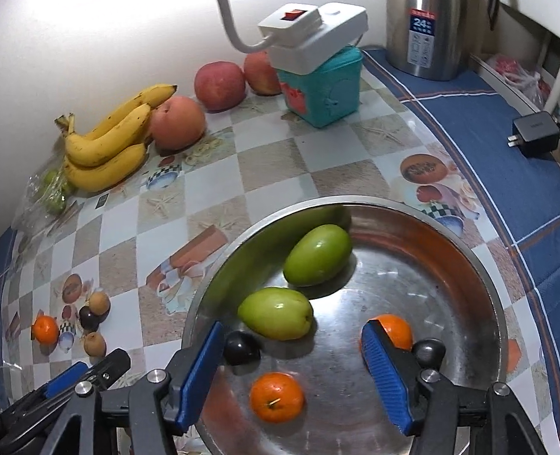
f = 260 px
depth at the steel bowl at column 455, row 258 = 16.3 cm.
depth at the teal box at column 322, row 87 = 23.8 cm.
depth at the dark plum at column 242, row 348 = 17.4 cm.
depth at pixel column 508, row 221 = 18.9 cm.
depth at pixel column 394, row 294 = 18.6 cm.
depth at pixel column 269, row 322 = 16.6 cm.
